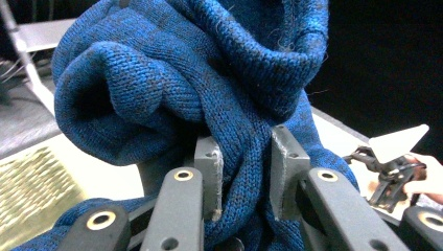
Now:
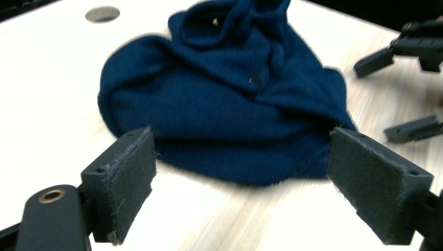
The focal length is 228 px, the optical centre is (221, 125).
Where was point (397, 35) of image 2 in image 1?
[357, 143]
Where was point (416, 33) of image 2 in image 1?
[363, 151]
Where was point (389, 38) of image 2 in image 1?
[352, 144]
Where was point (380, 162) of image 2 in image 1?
on the gripper
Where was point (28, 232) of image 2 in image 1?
on the gripper
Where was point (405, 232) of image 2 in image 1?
on the gripper
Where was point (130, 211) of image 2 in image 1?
on the gripper
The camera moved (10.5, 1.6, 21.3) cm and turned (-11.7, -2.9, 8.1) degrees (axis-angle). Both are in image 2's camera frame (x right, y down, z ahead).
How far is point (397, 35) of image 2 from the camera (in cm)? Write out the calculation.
Same point in image 1: (357, 143)
Lens distortion: small
Corrected for the turn = (357, 143) rotated by (11.7, 2.9, -8.1) degrees = (373, 75)
Parallax in y = 75 - 35 = 40 px
Pixels from centre = 75 - 125 = -50 px
Depth = (focal length * move down - pixels from centre * move ahead) / parallax = (228 * 1.6 - (-50) * 21.3) / 40 = (364.8 - (-1065)) / 40 = 1429.8 / 40 = 35.7 cm
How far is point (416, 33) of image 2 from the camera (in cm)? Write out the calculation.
Same point in image 1: (363, 151)
Lens distortion: small
Corrected for the turn = (363, 151) rotated by (11.7, 2.9, -8.1) degrees = (380, 83)
Parallax in y = 83 - 33 = 50 px
Pixels from centre = 83 - 125 = -42 px
Depth = (focal length * move down - pixels from centre * move ahead) / parallax = (228 * 1.6 - (-42) * 21.3) / 50 = (364.8 - (-894.6)) / 50 = 1259.4 / 50 = 25.2 cm
